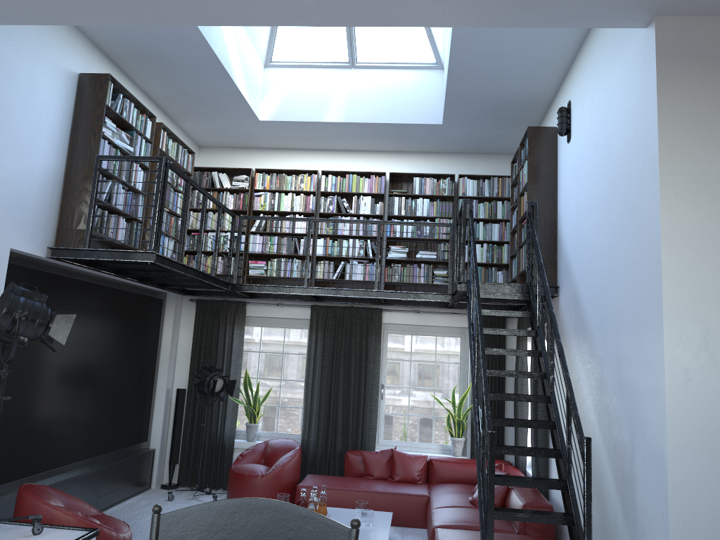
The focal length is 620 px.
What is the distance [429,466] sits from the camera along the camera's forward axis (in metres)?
7.39

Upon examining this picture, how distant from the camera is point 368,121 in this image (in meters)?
7.50

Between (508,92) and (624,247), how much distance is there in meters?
2.87

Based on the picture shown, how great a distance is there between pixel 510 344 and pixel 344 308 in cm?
217

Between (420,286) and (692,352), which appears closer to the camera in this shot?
(692,352)

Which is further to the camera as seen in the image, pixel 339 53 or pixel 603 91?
pixel 339 53

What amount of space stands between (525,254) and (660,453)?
3.13 metres

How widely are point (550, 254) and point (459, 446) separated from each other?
296cm

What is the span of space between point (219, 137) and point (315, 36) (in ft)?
6.41

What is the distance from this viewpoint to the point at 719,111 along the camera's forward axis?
3.54m

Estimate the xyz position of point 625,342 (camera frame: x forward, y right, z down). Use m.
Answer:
(3.97, 1.69, 0.62)

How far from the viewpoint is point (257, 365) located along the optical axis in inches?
326

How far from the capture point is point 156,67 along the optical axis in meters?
6.34

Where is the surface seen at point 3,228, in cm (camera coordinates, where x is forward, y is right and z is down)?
(475, -272, -13)

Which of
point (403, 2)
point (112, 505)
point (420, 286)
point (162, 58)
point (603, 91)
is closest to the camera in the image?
point (403, 2)

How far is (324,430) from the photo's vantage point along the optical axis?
25.7 ft

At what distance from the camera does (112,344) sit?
676 cm

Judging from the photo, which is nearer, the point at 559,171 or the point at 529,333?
the point at 529,333

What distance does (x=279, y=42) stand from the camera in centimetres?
750

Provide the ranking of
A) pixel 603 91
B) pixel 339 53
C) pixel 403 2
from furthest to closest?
pixel 339 53, pixel 603 91, pixel 403 2

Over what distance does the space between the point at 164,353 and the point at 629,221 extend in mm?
6059

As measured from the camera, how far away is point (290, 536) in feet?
3.75

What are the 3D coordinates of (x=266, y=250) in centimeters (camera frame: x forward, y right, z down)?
(813, -123, 7)
